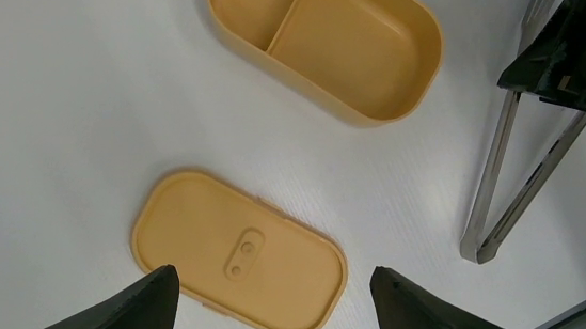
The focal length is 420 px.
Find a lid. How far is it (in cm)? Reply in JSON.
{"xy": [250, 261], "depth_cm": 35.6}
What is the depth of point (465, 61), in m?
0.38
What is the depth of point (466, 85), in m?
0.38
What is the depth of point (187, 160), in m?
0.35
